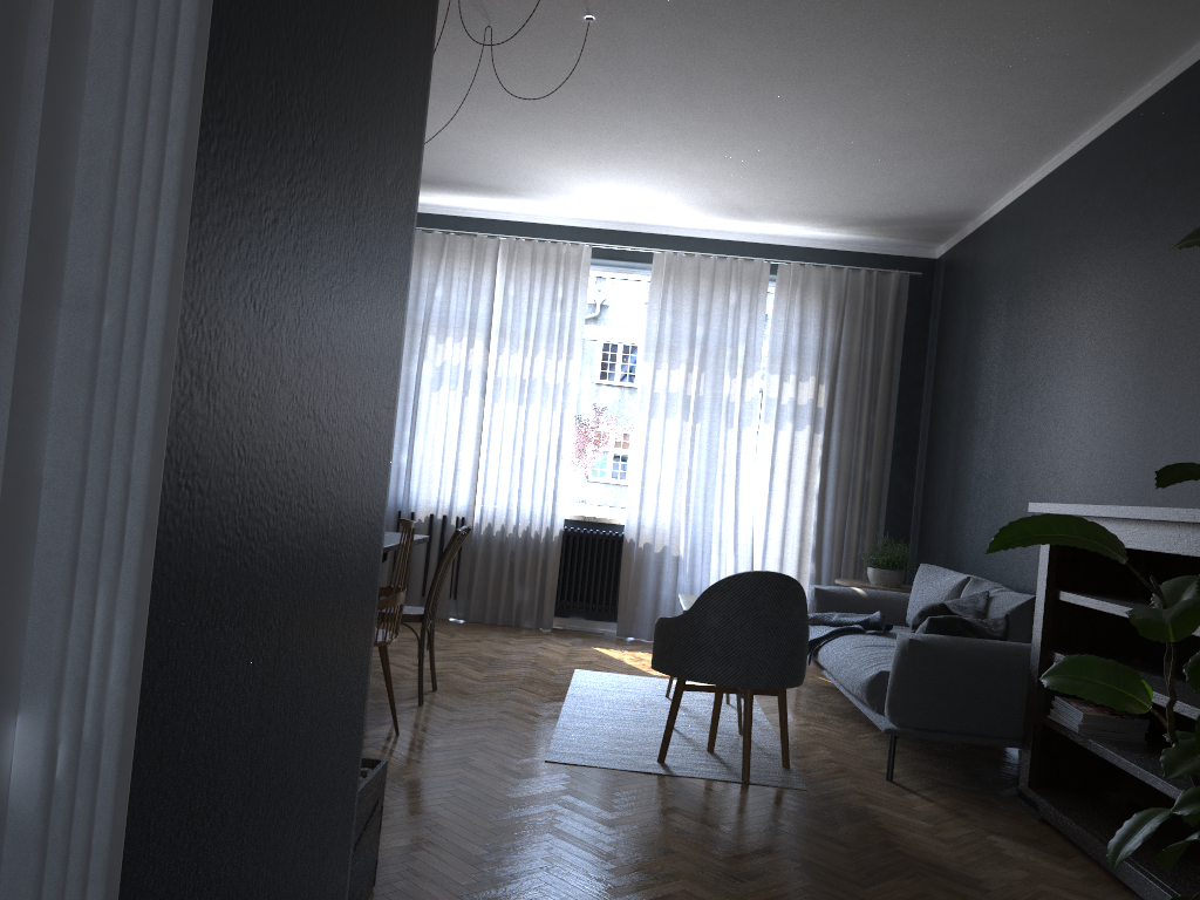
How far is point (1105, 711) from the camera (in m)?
3.720
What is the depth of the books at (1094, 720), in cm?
372.7
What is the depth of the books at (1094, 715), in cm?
372.9
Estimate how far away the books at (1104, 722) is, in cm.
373.6
